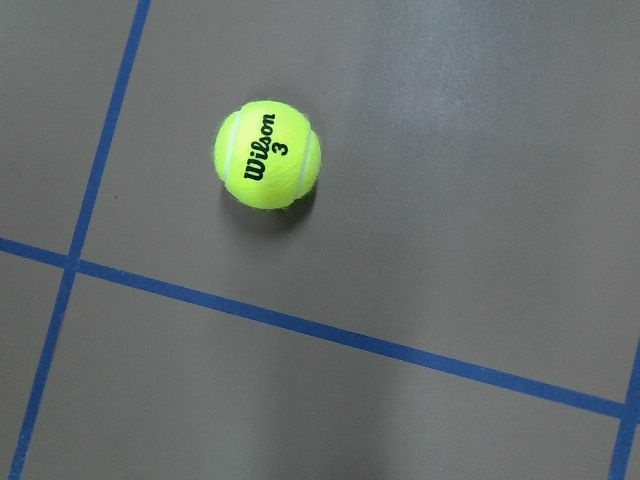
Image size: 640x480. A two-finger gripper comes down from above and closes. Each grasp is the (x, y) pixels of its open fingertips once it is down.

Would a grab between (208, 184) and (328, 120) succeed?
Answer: Yes

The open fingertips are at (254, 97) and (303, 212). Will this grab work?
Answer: Yes

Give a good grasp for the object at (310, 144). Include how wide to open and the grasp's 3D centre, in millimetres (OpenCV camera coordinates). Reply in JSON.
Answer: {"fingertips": [[222, 206], [319, 109]], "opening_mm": 90, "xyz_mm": [-32, -52, 303]}

